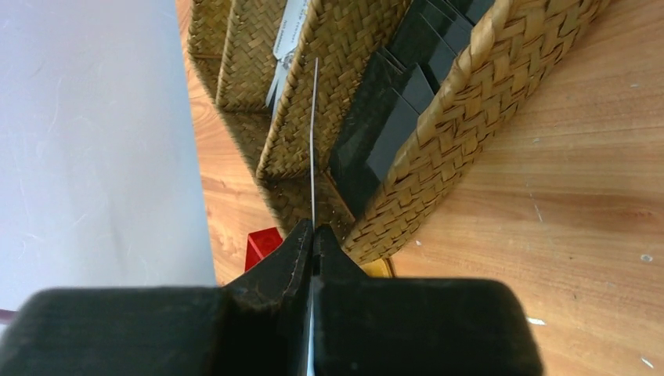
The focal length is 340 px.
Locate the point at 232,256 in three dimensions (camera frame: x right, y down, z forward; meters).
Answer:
(-0.141, 0.104, 0.494)

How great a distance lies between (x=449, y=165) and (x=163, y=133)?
0.549 meters

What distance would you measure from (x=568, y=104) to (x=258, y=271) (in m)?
0.132

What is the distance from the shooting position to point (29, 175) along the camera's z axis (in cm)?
47.9

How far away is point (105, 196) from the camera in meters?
0.532

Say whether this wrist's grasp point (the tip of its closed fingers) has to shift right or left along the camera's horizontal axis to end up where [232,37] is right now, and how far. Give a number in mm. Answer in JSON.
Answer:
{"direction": "left", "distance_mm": 61}

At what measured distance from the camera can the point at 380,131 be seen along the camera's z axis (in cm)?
19.8

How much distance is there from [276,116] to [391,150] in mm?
69

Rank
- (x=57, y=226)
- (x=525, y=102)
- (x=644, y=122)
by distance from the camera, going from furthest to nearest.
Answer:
(x=57, y=226) > (x=525, y=102) > (x=644, y=122)

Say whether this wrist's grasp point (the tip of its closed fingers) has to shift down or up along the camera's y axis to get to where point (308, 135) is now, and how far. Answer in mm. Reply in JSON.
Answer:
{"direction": "up", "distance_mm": 51}

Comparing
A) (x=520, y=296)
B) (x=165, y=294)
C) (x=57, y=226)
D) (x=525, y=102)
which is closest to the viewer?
(x=165, y=294)

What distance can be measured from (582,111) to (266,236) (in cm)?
27.6

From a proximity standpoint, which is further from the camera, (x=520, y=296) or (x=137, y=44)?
(x=137, y=44)

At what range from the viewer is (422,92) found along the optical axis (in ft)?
0.557

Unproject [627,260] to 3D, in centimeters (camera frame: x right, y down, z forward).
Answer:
(11.1, 2.8, 12.3)

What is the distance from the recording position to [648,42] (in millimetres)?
111

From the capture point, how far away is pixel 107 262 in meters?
0.540

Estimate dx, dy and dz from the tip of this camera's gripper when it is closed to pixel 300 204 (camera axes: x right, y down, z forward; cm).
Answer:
(-1.3, -0.6, 8.1)

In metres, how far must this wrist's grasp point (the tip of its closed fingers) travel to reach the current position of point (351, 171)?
0.086

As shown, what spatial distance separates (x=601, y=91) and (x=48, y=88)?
24.99 inches

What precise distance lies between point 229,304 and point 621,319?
0.516ft

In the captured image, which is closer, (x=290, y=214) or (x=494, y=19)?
(x=494, y=19)

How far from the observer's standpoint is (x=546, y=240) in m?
0.145

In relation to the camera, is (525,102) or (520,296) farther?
(520,296)

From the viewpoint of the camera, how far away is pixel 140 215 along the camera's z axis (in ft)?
1.844

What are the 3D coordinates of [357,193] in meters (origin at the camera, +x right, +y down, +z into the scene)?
(0.019, 0.005, 0.228)

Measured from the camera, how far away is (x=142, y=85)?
1.811 feet
